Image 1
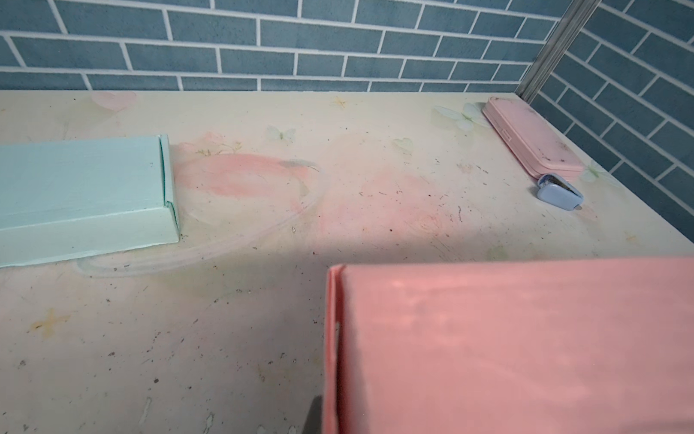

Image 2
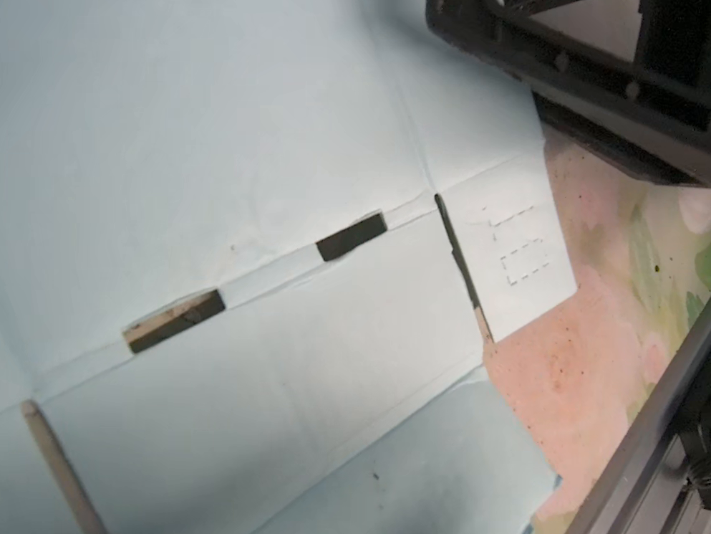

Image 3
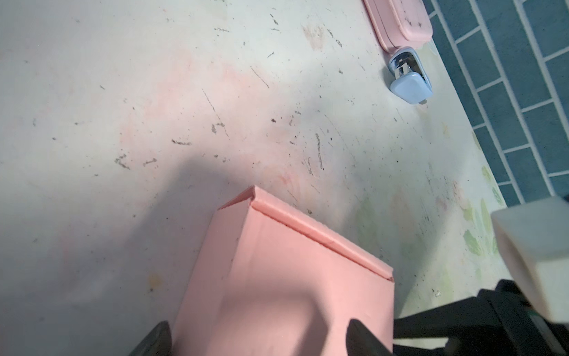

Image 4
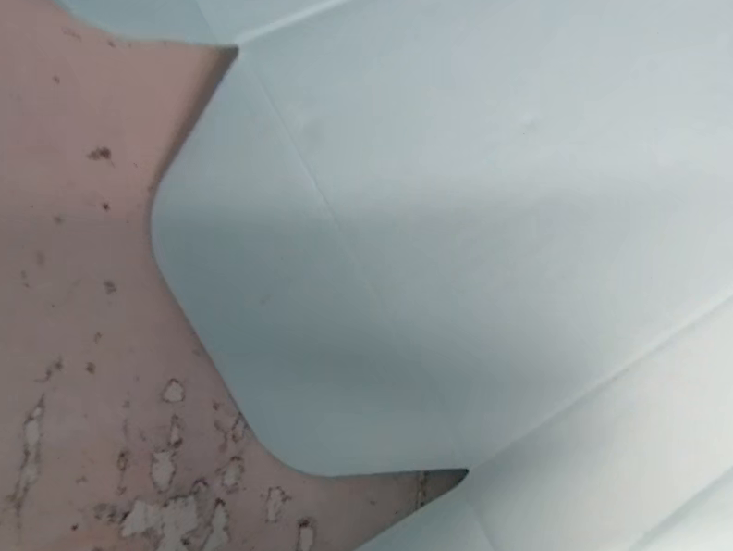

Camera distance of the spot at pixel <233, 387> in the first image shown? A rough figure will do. 212 millimetres
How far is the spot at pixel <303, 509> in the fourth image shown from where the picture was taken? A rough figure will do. 149 millimetres
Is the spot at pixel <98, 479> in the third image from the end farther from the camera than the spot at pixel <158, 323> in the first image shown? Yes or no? no
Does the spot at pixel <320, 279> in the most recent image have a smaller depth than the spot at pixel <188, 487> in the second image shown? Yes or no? no
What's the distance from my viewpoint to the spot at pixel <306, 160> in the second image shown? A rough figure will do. 124 millimetres
